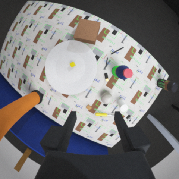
How far does the point at (152, 121) lie from the point of view of this shot? (in cm) Digits only.
109.6

Give the 3D distance separating the plate near (67, 74) and the ball near (106, 98). (in cm) Digits only.
22.1

Is the point at (178, 119) more remote from the camera than the cube near (72, 64)? (yes/no)
yes

Which one is more in the foreground, the bottle near (121, 72) or the plug near (106, 77)?
bottle

How far away from the viewer does the plate near (67, 74) sit? (in cm) Digits only.
41.0

Report the point-to-point distance between the point at (150, 22) and the plug near (106, 77). (in cm) Digits only.
153.2

